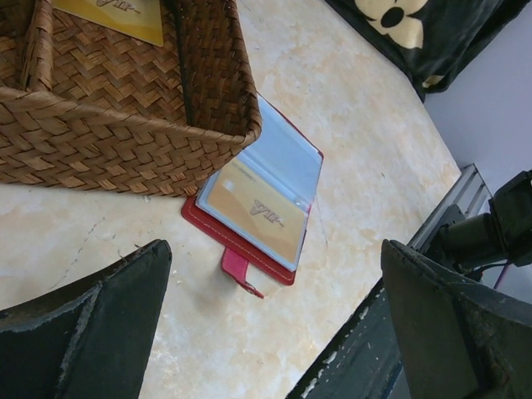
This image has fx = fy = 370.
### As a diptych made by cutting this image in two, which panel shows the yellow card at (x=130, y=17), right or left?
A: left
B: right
A

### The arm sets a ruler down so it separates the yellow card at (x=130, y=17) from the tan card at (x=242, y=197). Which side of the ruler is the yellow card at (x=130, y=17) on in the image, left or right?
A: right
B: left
B

